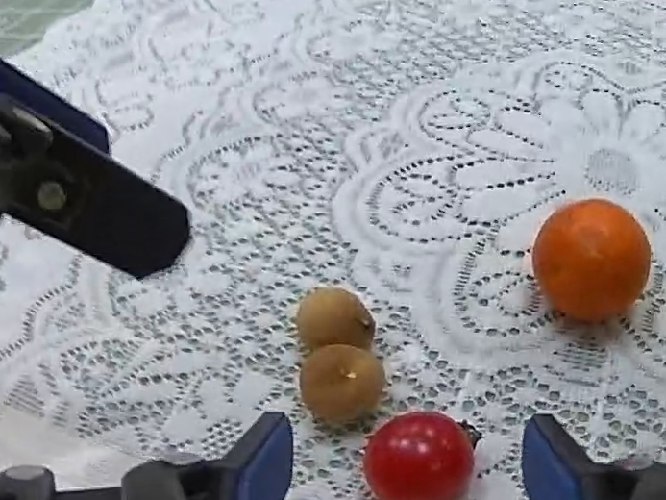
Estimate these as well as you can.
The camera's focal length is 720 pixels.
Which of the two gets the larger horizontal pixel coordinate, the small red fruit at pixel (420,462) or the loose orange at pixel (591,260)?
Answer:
the loose orange
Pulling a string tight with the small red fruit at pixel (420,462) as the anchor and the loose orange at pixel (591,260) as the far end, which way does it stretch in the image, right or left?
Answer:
right
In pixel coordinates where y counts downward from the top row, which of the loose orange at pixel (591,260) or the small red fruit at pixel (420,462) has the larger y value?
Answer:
the small red fruit
